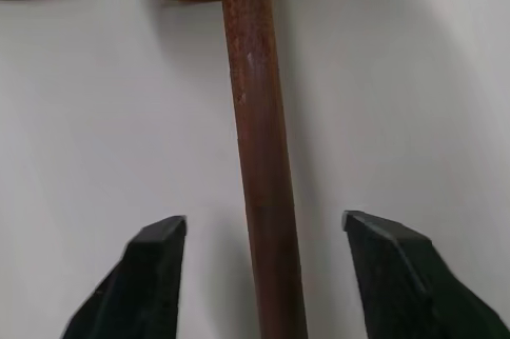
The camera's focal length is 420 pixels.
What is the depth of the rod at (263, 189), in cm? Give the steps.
Real size ≈ 1.2 cm
Edges: (244, 192), (291, 186)
Size in pixels = sqrt((291 - 244)^2 + (192 - 186)^2) = 47 px
Distance from the camera = focal length * real size / size in pixels = 420 * 1.2 / 47 = 10.7 cm
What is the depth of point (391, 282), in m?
0.08
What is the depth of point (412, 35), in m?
0.14
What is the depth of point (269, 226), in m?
0.10
